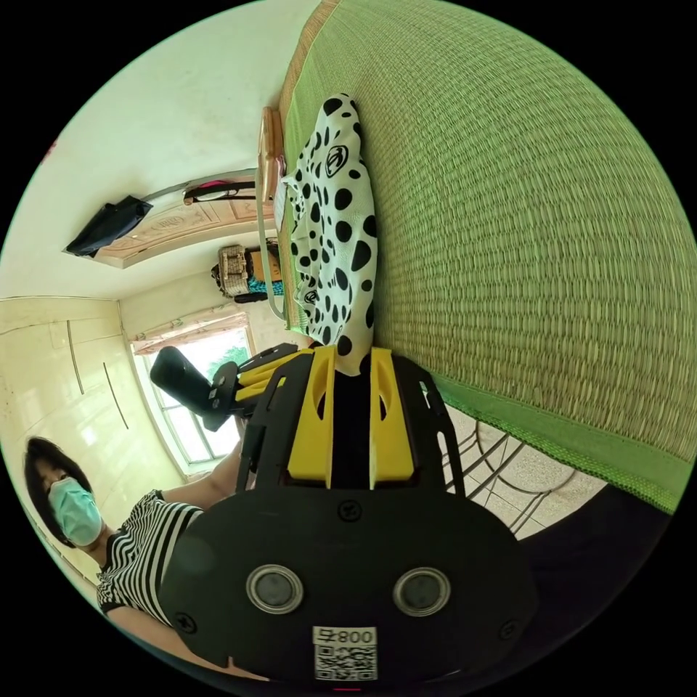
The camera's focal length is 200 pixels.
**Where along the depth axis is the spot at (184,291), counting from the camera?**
approximately 216.2 centimeters

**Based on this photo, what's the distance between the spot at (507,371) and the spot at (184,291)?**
approximately 326.4 centimeters

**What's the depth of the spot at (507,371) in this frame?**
approximately 7.0 centimeters

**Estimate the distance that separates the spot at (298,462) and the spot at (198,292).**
approximately 312.6 centimeters

